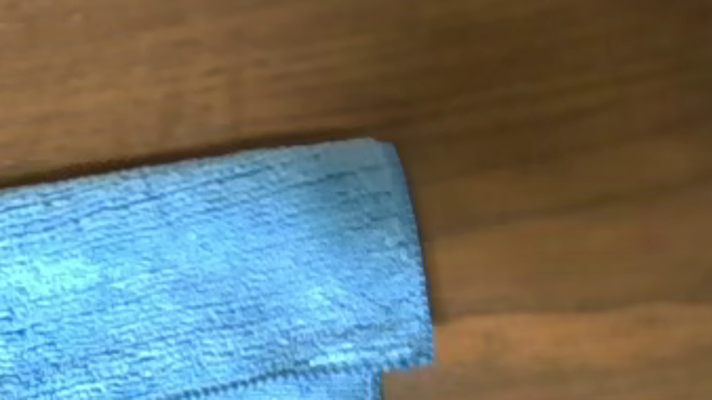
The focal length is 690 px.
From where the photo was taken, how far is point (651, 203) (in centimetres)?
21.1

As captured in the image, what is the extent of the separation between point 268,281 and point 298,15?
8.6cm

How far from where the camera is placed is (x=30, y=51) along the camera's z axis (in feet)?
0.73

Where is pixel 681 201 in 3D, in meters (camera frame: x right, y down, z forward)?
(0.092, 0.001, 0.211)

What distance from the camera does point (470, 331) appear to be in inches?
8.10

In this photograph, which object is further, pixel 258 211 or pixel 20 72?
pixel 20 72

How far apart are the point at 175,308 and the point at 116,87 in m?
0.08

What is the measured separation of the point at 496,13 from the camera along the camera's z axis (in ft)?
0.73

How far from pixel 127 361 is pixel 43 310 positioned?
3.1 centimetres

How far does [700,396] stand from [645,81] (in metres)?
0.09

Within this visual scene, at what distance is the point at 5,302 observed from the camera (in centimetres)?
19.9

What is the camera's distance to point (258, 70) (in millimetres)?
221

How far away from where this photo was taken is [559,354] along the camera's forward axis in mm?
204

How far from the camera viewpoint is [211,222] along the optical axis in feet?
0.66

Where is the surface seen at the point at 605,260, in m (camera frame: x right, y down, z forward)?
(0.071, 0.018, 0.209)

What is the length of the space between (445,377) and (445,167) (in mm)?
63

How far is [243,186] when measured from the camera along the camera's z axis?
203 mm

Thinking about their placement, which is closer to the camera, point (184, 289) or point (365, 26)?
point (184, 289)

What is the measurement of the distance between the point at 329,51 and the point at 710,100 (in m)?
0.11

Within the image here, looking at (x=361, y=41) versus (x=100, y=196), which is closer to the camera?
(x=100, y=196)

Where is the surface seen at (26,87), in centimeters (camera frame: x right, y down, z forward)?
(-11.1, -3.8, 22.1)
